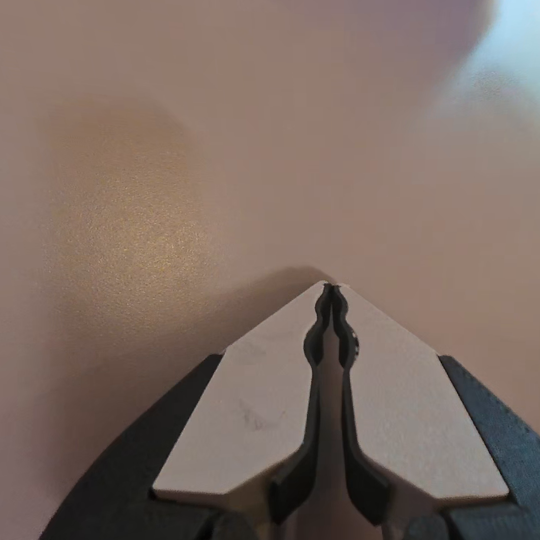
Check whether the distance from the camera to the surface at (174, 87) exceeds 37 centimetres. (Y/N)
N.

The surface at (283, 388) and the surface at (3, 98): which one is nearer to the camera?
The surface at (283, 388).

Along the camera's viewing axis, how much farther is the surface at (336, 446) than the surface at (450, 464)? (Unit: centimeters)
7.1 centimetres.

